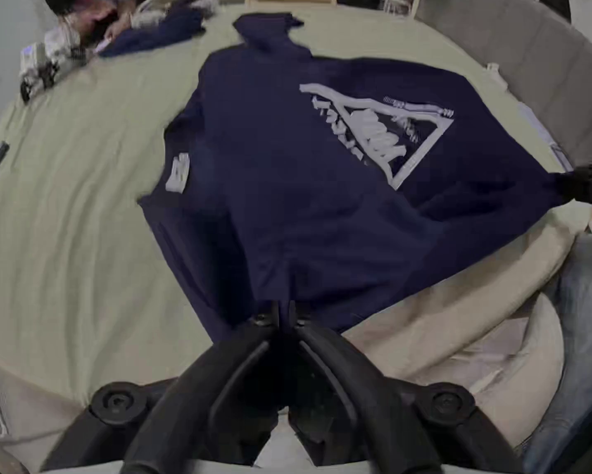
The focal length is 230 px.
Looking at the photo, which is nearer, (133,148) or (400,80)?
(133,148)

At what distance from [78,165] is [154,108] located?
146 mm

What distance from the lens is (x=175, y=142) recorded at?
9.25 inches

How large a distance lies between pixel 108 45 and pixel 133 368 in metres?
0.798

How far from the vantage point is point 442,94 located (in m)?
0.333

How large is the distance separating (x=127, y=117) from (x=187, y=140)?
15.9 cm

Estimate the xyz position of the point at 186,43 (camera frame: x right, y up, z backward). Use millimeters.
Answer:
(-256, 446, -379)

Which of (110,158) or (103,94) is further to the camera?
(103,94)

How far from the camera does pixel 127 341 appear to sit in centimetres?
16.4

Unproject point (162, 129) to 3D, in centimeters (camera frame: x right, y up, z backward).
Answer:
(-17.8, 13.9, -25.8)

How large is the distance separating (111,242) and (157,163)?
0.107 metres

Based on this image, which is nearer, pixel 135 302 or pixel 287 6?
pixel 135 302

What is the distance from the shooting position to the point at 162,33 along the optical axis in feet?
1.174

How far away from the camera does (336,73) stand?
0.306 m

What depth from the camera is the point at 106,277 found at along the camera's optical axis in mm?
182

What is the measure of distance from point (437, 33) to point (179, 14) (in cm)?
96.4

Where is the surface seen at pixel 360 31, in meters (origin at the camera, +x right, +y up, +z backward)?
(0.188, 0.552, -0.459)

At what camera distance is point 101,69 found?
1.140ft

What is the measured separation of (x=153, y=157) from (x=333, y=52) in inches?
15.75

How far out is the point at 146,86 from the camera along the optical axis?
302mm

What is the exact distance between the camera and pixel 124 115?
270 millimetres

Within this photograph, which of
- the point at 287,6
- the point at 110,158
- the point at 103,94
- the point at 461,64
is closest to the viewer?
the point at 110,158

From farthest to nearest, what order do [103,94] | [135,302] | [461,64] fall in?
[461,64] > [103,94] > [135,302]
